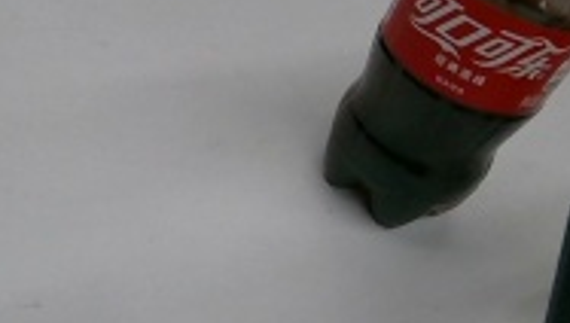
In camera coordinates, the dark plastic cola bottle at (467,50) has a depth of 215 mm.
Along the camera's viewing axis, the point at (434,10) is 217 mm out.
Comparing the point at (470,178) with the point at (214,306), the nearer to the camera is the point at (214,306).
